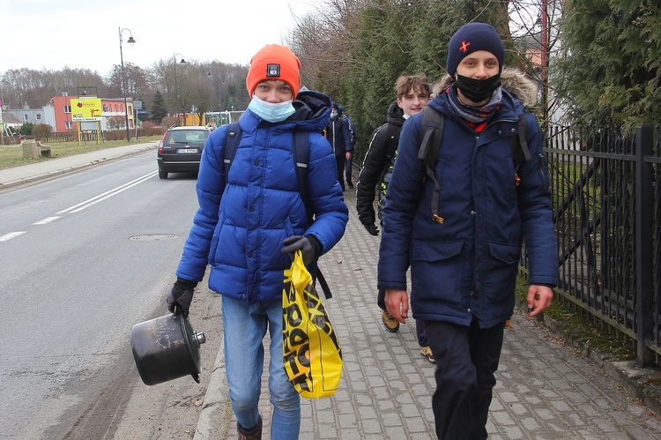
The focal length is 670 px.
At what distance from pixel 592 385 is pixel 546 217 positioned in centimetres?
177

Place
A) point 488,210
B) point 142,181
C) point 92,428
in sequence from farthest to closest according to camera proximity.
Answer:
point 142,181 > point 92,428 > point 488,210

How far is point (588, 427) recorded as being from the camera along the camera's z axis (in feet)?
11.5

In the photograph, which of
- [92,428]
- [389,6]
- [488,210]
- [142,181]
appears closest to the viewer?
[488,210]

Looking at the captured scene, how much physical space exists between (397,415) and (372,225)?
167 cm

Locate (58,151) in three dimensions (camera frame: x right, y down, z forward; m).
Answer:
(-16.56, -4.19, 40.69)

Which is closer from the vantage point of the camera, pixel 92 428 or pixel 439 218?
pixel 439 218

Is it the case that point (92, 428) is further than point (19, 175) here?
No

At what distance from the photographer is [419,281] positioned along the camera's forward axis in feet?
9.02

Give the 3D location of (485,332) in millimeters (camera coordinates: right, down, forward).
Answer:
(650, 474, 2805)

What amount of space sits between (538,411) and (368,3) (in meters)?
10.9

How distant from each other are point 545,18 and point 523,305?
3.96 metres

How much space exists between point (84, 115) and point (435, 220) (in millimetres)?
54360

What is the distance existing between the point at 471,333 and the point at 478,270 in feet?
1.03

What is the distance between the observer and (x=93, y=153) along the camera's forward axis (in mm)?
39188

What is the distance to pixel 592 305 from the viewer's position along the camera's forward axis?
4.75 meters

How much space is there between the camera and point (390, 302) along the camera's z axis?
9.12 ft

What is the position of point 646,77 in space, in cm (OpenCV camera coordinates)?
(208, -94, 439)

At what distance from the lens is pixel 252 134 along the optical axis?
295 centimetres

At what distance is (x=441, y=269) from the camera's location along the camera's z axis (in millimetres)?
2689

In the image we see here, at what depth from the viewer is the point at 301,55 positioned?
1066 inches

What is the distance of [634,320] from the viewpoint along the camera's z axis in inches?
161

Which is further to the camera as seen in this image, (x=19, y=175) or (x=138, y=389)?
(x=19, y=175)
